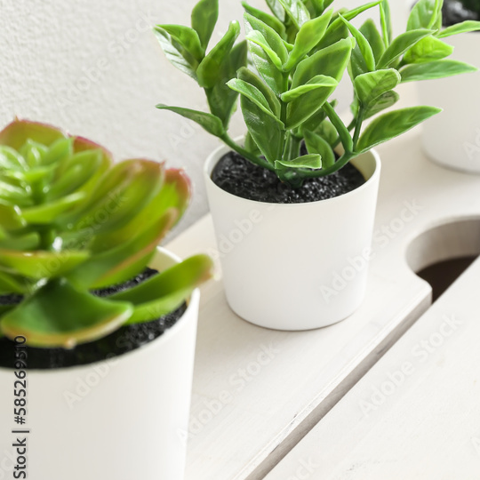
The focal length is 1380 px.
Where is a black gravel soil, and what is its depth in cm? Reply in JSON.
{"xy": [276, 188], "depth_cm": 50.1}
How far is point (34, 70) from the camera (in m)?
0.514
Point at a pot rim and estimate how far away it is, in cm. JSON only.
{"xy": [309, 202], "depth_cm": 48.5}
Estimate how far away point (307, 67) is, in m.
0.466
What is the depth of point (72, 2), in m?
0.523
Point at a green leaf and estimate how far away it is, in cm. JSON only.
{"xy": [123, 257], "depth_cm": 40.3}
